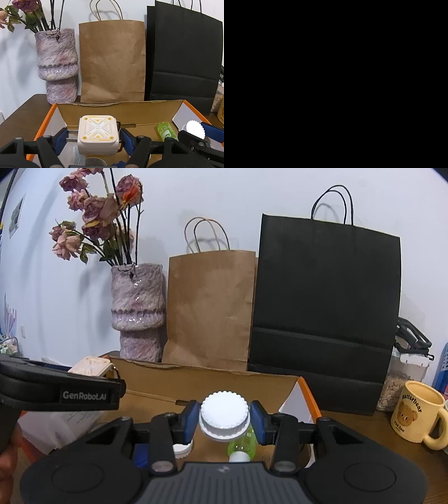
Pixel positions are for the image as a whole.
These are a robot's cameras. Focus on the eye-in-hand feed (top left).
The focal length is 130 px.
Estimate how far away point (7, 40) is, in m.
0.46
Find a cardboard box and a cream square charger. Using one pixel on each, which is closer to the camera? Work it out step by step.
Cardboard box: at (130, 111), depth ≈ 29.9 cm
Cream square charger: at (98, 134), depth ≈ 12.8 cm
Compare the depths: 12.8 < 29.9
Closer: cream square charger
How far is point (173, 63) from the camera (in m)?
0.30
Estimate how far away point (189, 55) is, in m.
0.28
